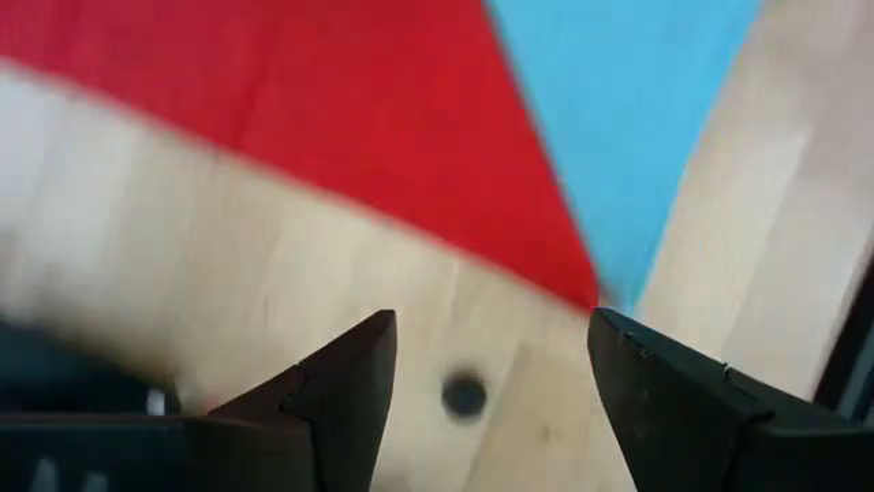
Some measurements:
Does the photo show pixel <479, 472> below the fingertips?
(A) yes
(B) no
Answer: A
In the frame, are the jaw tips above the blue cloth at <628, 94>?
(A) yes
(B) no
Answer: B
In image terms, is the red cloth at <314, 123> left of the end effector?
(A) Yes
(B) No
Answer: A
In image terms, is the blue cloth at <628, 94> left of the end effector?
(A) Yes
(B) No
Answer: B
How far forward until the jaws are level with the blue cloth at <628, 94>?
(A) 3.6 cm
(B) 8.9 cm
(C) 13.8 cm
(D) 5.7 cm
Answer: C
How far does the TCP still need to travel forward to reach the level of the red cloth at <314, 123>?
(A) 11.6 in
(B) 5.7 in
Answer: B
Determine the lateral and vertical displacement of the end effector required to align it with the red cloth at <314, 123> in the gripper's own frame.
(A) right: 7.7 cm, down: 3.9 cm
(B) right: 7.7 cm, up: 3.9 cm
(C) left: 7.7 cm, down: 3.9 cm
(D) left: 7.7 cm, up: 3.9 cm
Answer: D
